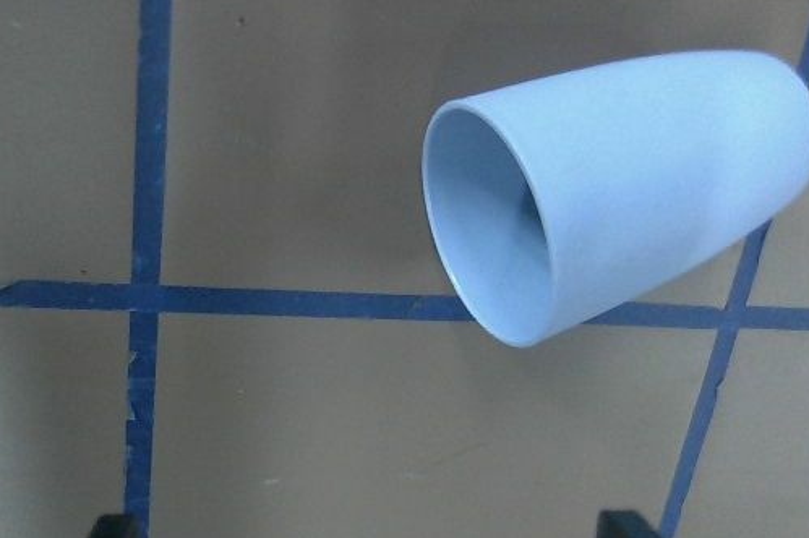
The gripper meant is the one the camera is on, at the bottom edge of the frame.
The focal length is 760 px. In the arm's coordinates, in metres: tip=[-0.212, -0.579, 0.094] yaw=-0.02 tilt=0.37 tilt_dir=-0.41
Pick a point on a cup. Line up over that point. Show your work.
Cup: at (581, 187)
Where the gripper would land: (241, 358)
Gap right in the image ≈ 0.084 m
Gap up in the image ≈ 0.060 m
Image right, in the arm's axes = (cos(yaw), sin(yaw)) = (cos(-0.02), sin(-0.02)) = (1.000, -0.020)
Image up, in the arm's axes = (-sin(yaw), cos(yaw)) = (0.020, 1.000)
Move = gap right × image right + gap up × image up = 0.084 × (1.000, -0.020) + 0.060 × (0.020, 1.000) = (0.085, 0.058) m
Target = tip + move = (-0.212, -0.579) + (0.085, 0.058) = (-0.127, -0.521) m
Length of the move = √(0.085² + 0.058²) = 0.103 m
Lined up already (within 0.02 m)? 0.103 ≥ 0.02, so no
